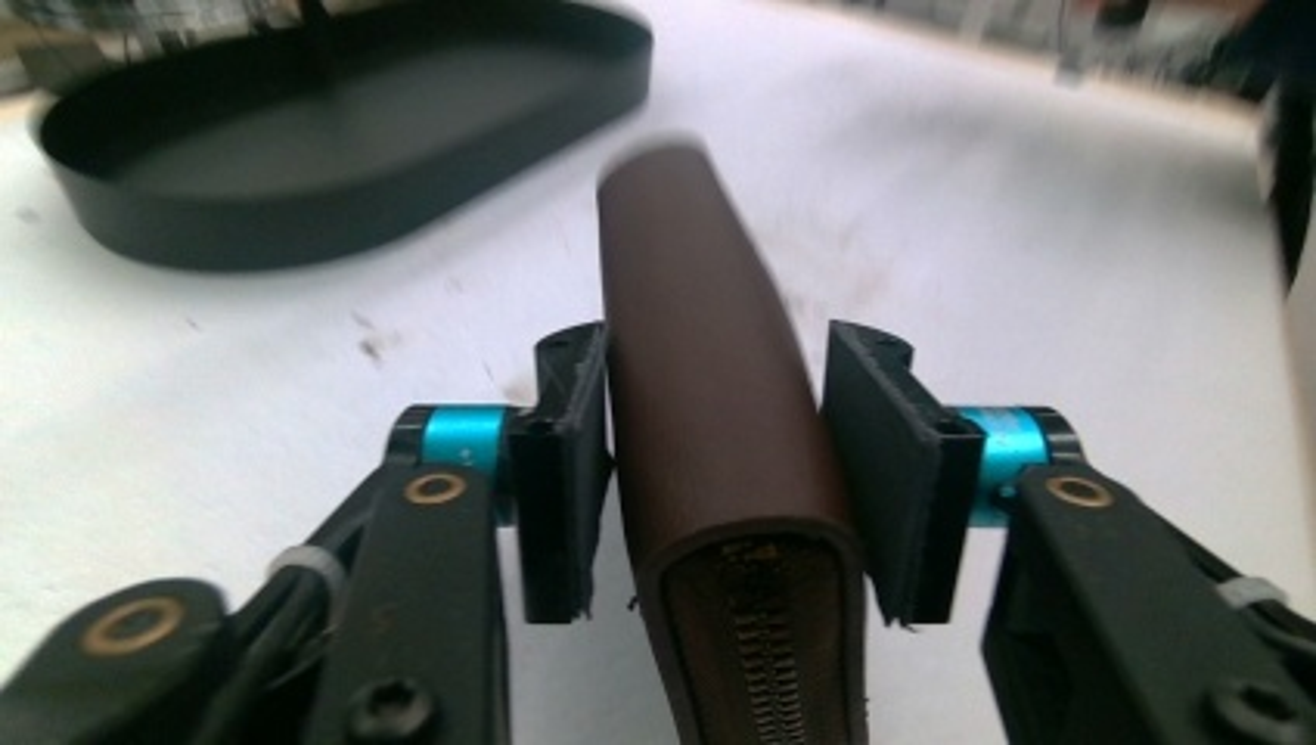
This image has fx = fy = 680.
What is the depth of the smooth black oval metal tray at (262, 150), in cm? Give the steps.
Real size ≈ 24.8 cm
Edges: (70, 196), (646, 68)
Size in the image = √((646 − 70)² + (196 − 68)²) = 590 px
Distance from the camera = focal length × real size ÷ size in the image = 680 × 24.8 ÷ 590 = 28.6 cm
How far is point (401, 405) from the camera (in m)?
0.196
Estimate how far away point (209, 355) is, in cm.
20.4
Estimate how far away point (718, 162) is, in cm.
33.3
